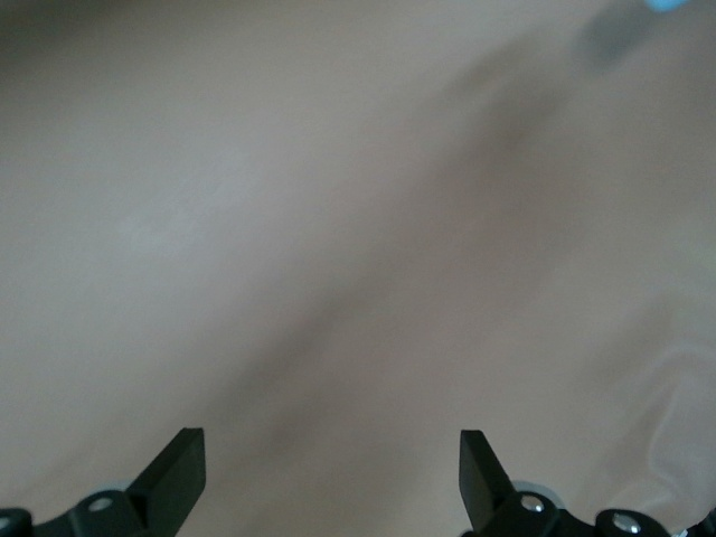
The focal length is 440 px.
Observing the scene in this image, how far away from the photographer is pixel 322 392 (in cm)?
54.6

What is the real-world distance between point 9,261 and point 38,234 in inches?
1.50

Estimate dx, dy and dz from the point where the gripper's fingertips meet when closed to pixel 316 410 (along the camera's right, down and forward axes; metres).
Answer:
(-0.047, 0.110, 0.380)

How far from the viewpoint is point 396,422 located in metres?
0.58

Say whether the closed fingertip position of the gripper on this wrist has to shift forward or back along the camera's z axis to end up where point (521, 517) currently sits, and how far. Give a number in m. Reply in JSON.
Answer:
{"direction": "back", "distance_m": 0.066}

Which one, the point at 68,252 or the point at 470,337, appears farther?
the point at 470,337

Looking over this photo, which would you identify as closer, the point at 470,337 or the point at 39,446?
the point at 39,446

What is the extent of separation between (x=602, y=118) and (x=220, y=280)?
61.4 cm

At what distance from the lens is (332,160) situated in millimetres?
542

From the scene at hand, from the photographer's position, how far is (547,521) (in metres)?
0.10

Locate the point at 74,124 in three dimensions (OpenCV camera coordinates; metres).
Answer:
(-0.304, -0.157, 0.455)

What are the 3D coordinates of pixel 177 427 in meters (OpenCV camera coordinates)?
(-0.212, 0.178, 0.496)

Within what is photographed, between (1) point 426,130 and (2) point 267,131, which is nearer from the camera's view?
(2) point 267,131

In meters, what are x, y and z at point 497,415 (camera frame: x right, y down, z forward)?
(0.196, 0.206, 0.625)

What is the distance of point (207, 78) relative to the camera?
0.49m

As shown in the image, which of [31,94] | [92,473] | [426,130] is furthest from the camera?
[426,130]

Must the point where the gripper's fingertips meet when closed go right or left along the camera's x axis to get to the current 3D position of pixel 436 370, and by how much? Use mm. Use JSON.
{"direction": "right", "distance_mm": 113}

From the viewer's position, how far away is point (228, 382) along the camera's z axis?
51.2 cm

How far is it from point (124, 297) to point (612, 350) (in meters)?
0.70

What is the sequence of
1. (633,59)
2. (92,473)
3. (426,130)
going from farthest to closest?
(633,59)
(426,130)
(92,473)

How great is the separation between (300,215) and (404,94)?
0.21 m

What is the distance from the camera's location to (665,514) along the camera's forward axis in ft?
2.39

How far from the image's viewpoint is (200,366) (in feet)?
1.65

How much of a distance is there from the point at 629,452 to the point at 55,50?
954 mm

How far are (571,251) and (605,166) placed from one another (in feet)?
0.49

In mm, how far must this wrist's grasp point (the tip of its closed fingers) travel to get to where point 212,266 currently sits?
382

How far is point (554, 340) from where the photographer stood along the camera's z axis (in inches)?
25.65
